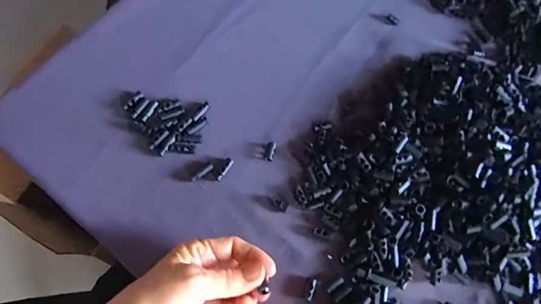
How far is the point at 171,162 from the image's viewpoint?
343mm

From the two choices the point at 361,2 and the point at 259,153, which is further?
the point at 361,2

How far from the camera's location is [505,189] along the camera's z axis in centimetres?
31.1

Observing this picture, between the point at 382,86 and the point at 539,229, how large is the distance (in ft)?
0.647

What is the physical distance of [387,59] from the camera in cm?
39.2

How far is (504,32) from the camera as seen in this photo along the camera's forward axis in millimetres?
400

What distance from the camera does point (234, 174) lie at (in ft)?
1.125

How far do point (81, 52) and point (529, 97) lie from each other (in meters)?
0.462

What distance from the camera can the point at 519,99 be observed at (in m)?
0.337

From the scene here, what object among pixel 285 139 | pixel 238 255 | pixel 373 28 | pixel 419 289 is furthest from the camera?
pixel 373 28

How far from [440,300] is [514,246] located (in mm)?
82

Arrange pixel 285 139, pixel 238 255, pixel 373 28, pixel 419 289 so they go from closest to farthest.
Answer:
1. pixel 238 255
2. pixel 419 289
3. pixel 285 139
4. pixel 373 28

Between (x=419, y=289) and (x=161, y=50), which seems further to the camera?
(x=161, y=50)

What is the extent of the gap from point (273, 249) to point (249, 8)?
0.278 meters

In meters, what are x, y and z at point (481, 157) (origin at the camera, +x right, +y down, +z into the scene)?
(0.191, 0.005, 0.316)

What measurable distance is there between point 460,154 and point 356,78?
0.132 meters

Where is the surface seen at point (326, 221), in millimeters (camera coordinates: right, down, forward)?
(52, 65, 324)

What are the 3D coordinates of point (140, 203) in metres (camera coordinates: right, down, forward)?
(-0.122, 0.048, 0.327)

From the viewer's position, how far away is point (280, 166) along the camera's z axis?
1.134 feet

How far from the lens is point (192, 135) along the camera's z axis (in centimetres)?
35.3

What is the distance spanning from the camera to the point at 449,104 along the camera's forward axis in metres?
0.334

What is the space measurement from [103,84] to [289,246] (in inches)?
9.94

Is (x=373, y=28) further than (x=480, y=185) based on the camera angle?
Yes
